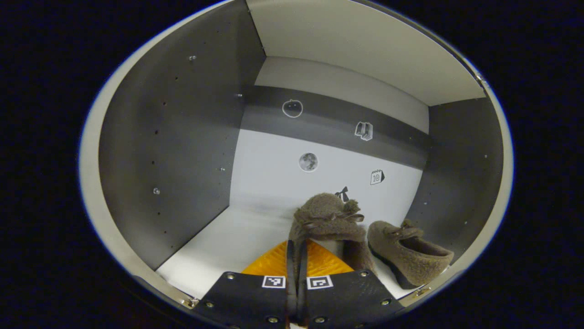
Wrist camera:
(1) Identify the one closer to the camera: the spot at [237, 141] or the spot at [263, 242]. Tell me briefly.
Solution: The spot at [263, 242], by the look of it.
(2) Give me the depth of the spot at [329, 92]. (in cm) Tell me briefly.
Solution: Around 29.0 centimetres.
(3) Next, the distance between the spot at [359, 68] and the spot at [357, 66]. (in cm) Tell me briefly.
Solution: Roughly 0.9 centimetres.
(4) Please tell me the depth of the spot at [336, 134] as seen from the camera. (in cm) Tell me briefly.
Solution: Looks like 30.7 centimetres.
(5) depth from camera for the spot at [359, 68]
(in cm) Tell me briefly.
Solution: Close to 26.9 centimetres.
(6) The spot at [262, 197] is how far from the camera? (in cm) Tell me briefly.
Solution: Maybe 33.6 centimetres.
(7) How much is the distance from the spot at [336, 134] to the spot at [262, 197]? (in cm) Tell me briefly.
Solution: 23.7 centimetres
